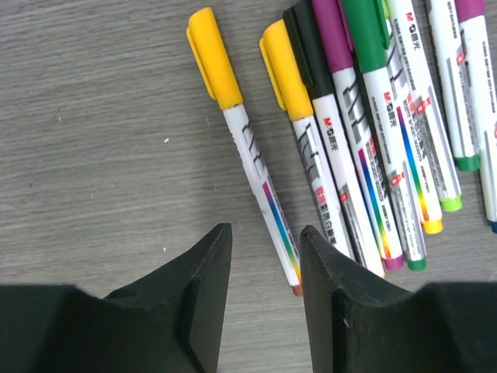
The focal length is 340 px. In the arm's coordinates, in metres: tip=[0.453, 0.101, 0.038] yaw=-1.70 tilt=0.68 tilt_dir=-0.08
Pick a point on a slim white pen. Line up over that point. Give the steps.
Slim white pen: pixel (204, 36)
Where the gripper would land: (264, 223)
Error right in the image ≈ -0.025 m
Error up in the image ≈ 0.083 m
Image right, in the arm's axes = (cos(yaw), sin(yaw)) = (cos(-1.70), sin(-1.70)) = (-0.129, -0.992)
Image up, in the arm's axes = (-sin(yaw), cos(yaw)) = (0.992, -0.129)
Move = error right × image right + error up × image up = -0.025 × (-0.129, -0.992) + 0.083 × (0.992, -0.129) = (0.086, 0.014) m
Target = tip + move = (0.453, 0.101) + (0.086, 0.014) = (0.539, 0.115) m
Length of the move = √(0.086² + 0.014²) = 0.087 m
Lined up before the move (within 0.02 m)? 0.087 ≥ 0.02, so no
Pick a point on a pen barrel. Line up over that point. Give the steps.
Pen barrel: pixel (236, 116)
Where the gripper would land: (264, 223)
Error right in the image ≈ -0.013 m
Error up in the image ≈ 0.050 m
Image right, in the arm's axes = (cos(yaw), sin(yaw)) = (cos(-1.70), sin(-1.70)) = (-0.129, -0.992)
Image up, in the arm's axes = (-sin(yaw), cos(yaw)) = (0.992, -0.129)
Move = error right × image right + error up × image up = -0.013 × (-0.129, -0.992) + 0.050 × (0.992, -0.129) = (0.051, 0.006) m
Target = tip + move = (0.453, 0.101) + (0.051, 0.006) = (0.504, 0.107) m
Length of the move = √(0.051² + 0.006²) = 0.051 m
Lined up before the move (within 0.02 m)? 0.051 ≥ 0.02, so no
